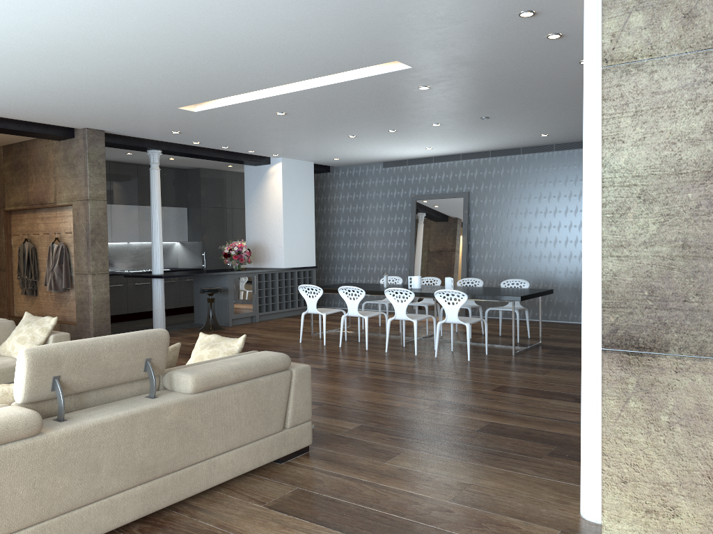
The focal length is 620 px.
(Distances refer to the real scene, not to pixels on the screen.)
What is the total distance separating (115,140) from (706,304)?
28.2 feet

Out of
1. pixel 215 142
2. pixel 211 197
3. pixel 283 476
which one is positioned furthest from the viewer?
pixel 211 197

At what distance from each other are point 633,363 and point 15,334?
17.9 ft

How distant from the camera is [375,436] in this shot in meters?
4.45

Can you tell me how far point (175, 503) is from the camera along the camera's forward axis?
3343 millimetres

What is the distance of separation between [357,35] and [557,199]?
21.5ft

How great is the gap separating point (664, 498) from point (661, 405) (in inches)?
12.8

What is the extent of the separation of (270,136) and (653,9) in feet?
24.8

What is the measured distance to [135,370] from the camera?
325cm

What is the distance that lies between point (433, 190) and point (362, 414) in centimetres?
731

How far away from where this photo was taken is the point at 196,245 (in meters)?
12.9

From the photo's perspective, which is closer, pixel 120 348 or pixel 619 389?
pixel 619 389

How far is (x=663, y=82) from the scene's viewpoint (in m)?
2.07

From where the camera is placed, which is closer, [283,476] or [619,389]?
[619,389]

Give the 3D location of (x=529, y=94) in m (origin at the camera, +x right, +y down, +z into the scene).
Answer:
(1.91, -1.90, 6.81)

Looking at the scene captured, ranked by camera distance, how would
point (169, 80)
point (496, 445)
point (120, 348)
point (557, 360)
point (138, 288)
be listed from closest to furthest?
point (120, 348), point (496, 445), point (169, 80), point (557, 360), point (138, 288)

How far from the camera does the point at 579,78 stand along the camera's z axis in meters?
6.16

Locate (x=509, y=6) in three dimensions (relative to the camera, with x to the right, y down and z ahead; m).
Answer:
(1.04, -1.78, 4.22)

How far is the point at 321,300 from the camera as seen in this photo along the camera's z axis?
13.4 metres

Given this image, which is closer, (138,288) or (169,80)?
(169,80)

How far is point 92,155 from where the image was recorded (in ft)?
27.5

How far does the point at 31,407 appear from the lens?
9.45ft

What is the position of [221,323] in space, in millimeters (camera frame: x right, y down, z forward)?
(-2327, 975, 10610)
